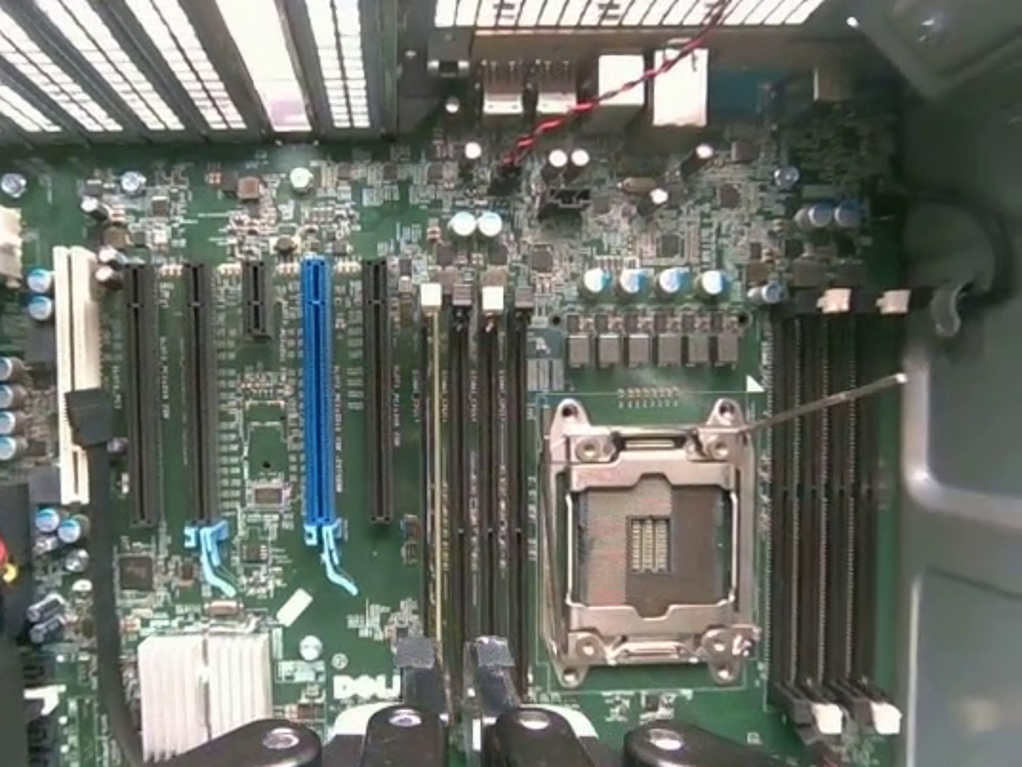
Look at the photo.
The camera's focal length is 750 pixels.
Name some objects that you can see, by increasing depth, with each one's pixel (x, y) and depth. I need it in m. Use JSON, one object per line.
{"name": "white PCI slot", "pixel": [77, 306], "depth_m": 0.250}
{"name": "cylindrical capacitor", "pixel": [700, 155], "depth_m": 0.254}
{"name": "cylindrical capacitor", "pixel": [39, 281], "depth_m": 0.255}
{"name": "black expansion slot", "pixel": [201, 355], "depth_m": 0.256}
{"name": "black expansion slot", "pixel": [256, 285], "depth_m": 0.257}
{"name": "cylindrical capacitor", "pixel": [489, 224], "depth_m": 0.257}
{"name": "cylindrical capacitor", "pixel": [464, 224], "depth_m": 0.258}
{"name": "black memory slot", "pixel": [142, 371], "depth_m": 0.258}
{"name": "cylindrical capacitor", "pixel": [817, 216], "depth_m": 0.259}
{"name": "cylindrical capacitor", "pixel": [71, 531], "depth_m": 0.260}
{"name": "white finned heatsink", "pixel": [195, 689], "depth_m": 0.260}
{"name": "black expansion slot", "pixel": [376, 332], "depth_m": 0.261}
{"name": "cylindrical capacitor", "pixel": [50, 605], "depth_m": 0.263}
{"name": "cylindrical capacitor", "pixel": [77, 561], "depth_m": 0.266}

